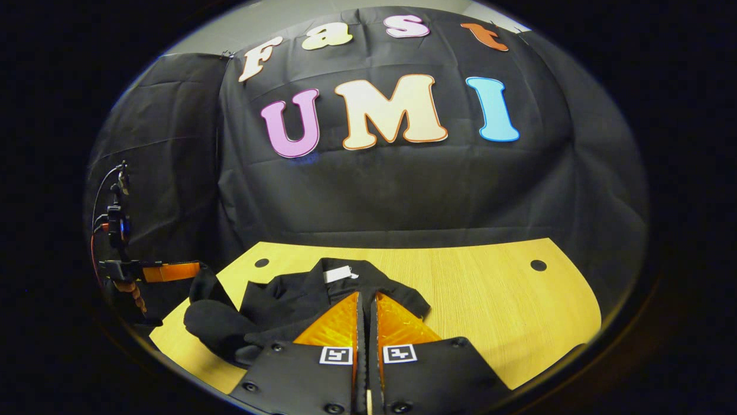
From the small white tag at 337,273 to the yellow wooden table at 507,309 it is 41.3cm.
The distance of point 263,298 from point 340,251 is about 29.9cm.
Seen from the camera, point 334,291 lies at a depth of 39.6cm.
From the viewpoint of this photo, point 268,251 is 62.7cm away.
